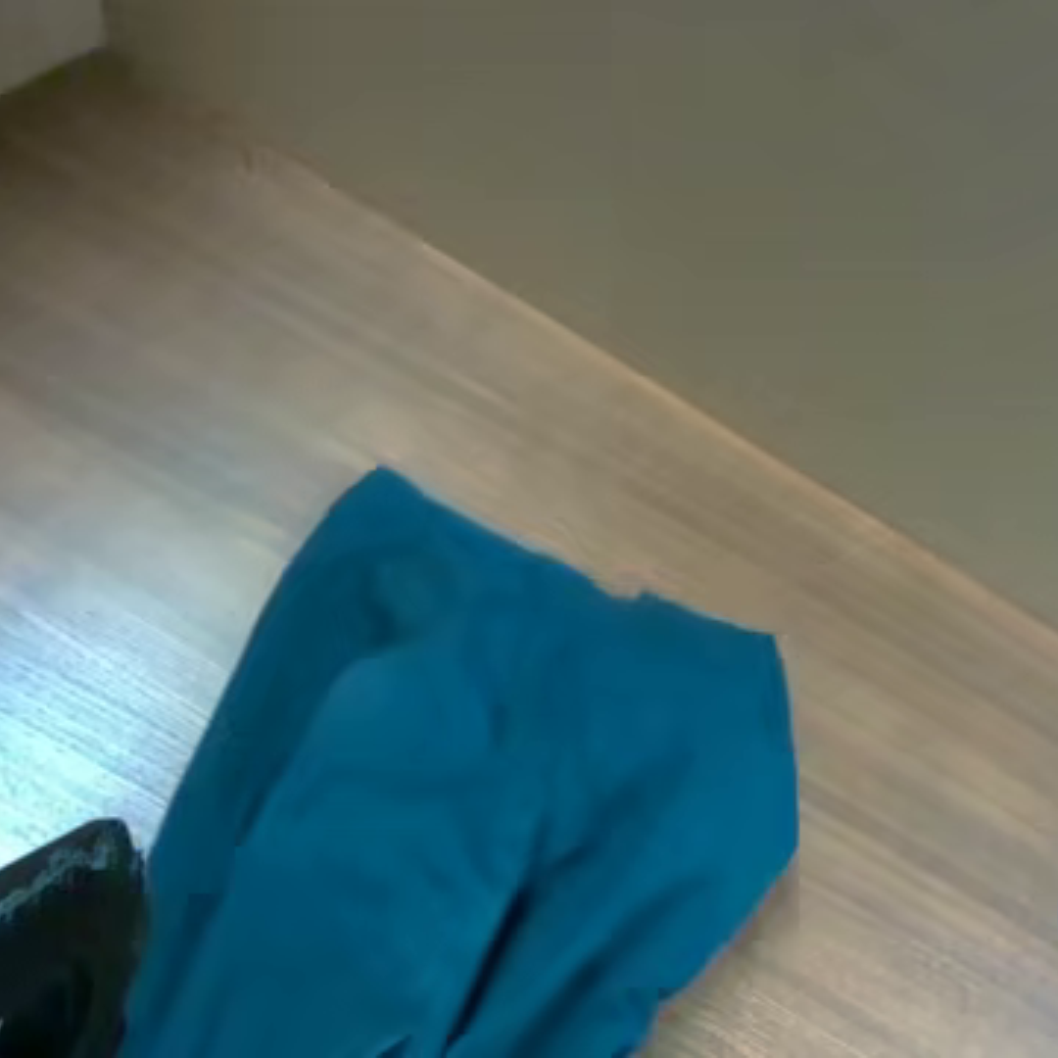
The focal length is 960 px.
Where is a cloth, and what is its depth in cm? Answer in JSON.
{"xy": [477, 841], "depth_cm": 46.6}
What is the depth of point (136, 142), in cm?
65.2
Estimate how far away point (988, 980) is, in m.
0.54
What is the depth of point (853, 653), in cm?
62.5
